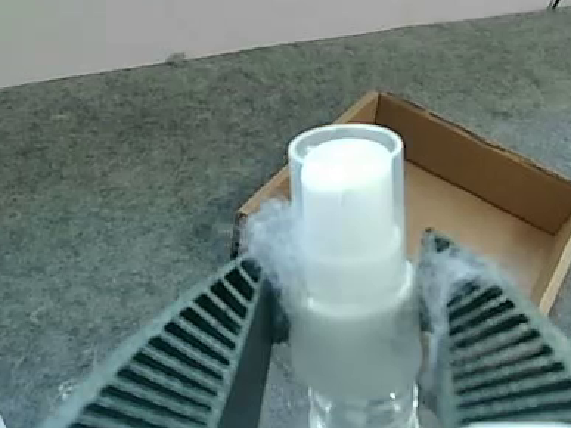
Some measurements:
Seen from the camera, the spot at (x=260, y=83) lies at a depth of 50.3 centimetres.
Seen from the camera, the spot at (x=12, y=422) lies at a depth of 29.9 centimetres.
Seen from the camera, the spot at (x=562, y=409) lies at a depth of 8.7 centimetres.
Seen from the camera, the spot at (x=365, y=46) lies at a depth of 56.2 centimetres.
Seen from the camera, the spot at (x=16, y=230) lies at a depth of 37.3 centimetres.
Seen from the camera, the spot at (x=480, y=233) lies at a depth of 41.1 centimetres.
